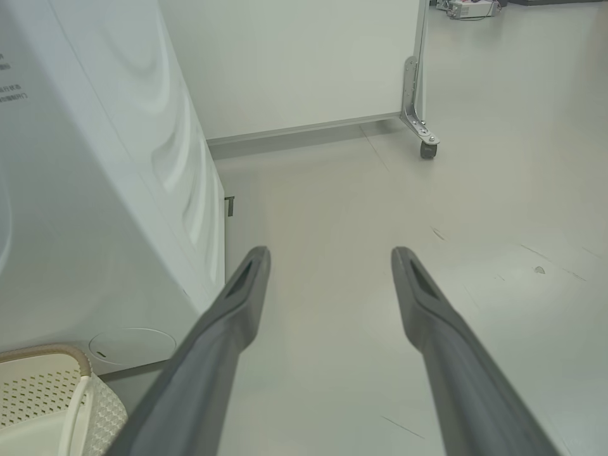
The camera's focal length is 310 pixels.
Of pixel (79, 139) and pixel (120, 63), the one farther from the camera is pixel (120, 63).
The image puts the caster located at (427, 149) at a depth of 83.6 cm.
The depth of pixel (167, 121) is 44.1 cm.
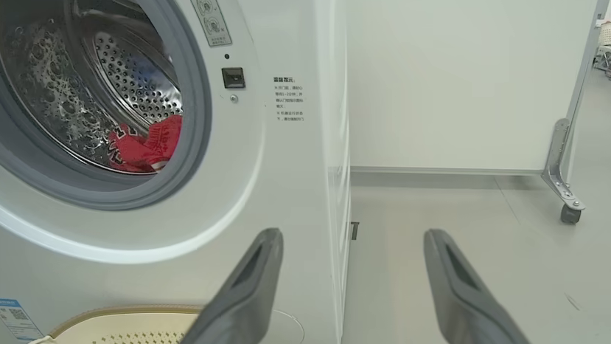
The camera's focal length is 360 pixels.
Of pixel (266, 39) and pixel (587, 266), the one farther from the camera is pixel (587, 266).
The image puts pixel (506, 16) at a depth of 80.6 cm.
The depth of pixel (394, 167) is 104.4 cm.
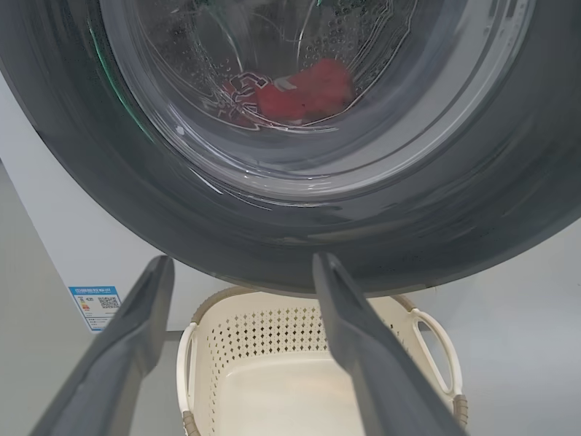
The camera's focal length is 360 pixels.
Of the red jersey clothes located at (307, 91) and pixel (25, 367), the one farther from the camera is pixel (25, 367).
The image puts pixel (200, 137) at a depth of 35.3 cm.
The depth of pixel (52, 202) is 34.8 cm.
